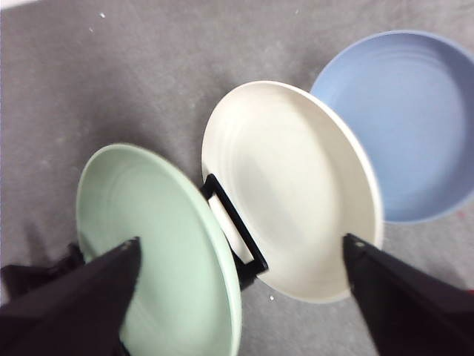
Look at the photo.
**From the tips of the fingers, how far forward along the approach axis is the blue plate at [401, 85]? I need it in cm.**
25.6 centimeters more.

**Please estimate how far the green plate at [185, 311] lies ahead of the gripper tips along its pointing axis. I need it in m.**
Around 0.111 meters to go.

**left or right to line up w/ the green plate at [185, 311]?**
I'd say left.

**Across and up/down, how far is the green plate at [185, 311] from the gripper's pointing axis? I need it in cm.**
Go 4.8 centimeters to the left and 13.1 centimeters down.

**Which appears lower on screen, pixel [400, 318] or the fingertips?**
In the camera image, pixel [400, 318] appears lower than the fingertips.

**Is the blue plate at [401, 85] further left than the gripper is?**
no

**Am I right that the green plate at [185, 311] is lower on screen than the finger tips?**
Yes.

